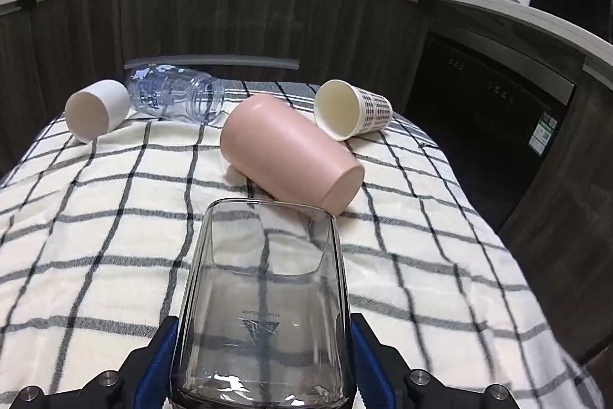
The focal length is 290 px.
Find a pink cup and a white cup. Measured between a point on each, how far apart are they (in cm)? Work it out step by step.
Pink cup: at (270, 143), depth ~ 21.0 cm
White cup: at (98, 108), depth ~ 26.1 cm
Offset across the image ~ 20.0 cm
Depth offset = 26.1 - 21.0 = 5.1 cm
Distance = sqrt(offset across the image**2 + depth offset**2) = sqrt(20.0**2 + 5.1**2) = 20.6 cm
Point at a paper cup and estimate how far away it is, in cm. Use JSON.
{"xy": [347, 110], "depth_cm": 30.5}
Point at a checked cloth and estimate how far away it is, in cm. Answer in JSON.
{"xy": [64, 270], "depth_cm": 17.5}
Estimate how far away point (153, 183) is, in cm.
24.9
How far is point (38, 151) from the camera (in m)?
0.282
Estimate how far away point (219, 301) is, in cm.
10.6
